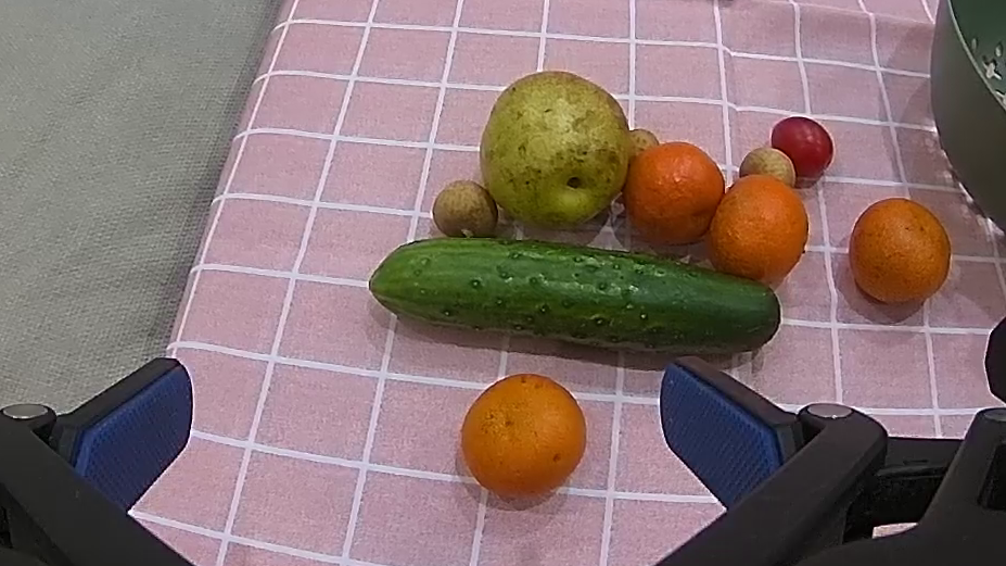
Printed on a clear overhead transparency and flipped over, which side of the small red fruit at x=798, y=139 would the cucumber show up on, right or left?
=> right
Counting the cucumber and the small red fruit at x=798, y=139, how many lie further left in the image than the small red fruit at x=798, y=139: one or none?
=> one
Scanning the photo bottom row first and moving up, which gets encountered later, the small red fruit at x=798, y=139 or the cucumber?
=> the small red fruit
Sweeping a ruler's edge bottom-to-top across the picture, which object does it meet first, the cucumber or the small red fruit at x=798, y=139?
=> the cucumber
